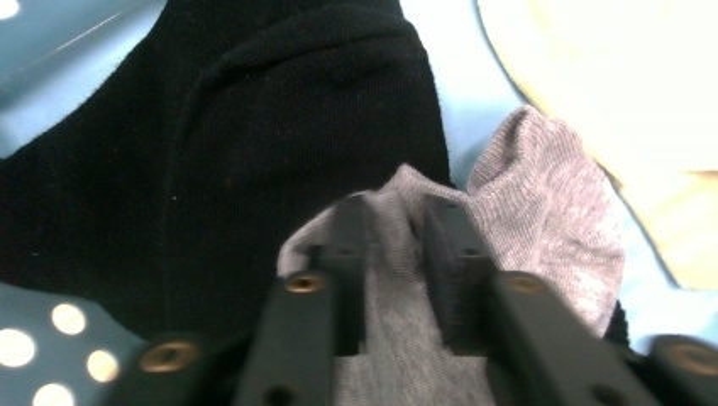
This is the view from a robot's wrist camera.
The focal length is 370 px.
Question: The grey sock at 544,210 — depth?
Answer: Around 9.3 cm

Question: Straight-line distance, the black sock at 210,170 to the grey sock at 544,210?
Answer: Around 8.3 cm

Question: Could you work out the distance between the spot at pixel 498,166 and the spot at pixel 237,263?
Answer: Around 7.0 cm

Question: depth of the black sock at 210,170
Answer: Around 8.7 cm

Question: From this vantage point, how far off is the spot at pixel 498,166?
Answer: Around 9.5 cm

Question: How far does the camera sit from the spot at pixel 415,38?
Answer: Around 9.3 cm

